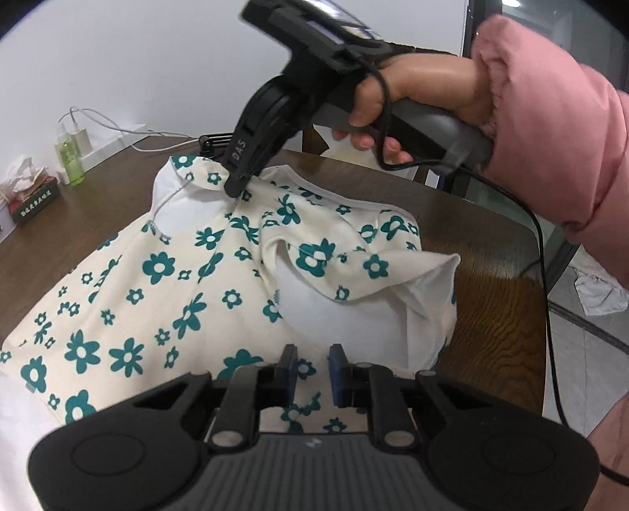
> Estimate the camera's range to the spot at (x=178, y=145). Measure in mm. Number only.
437
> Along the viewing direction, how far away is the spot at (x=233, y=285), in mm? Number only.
203
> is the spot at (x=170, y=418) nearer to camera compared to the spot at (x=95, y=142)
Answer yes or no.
yes
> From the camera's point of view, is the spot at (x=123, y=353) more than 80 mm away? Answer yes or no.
yes
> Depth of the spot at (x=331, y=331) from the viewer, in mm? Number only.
184
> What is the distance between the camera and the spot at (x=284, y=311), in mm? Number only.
193
